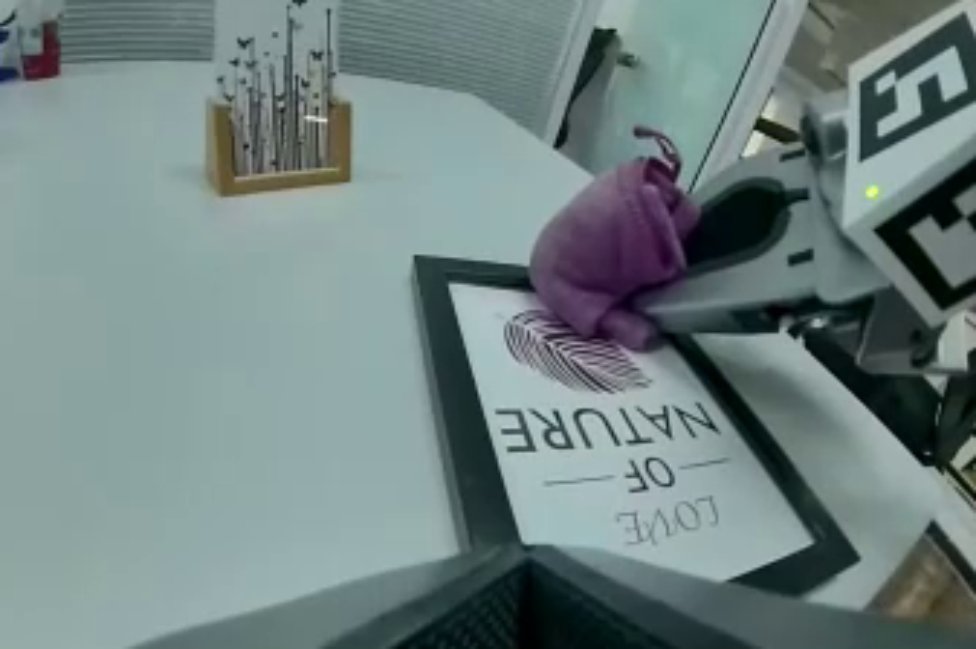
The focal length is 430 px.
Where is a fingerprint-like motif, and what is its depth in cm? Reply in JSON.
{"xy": [580, 346], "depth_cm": 21.5}
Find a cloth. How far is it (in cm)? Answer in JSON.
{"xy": [609, 247], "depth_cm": 20.7}
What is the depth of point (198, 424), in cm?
12.5
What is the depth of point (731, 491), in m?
0.16
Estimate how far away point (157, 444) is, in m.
0.11
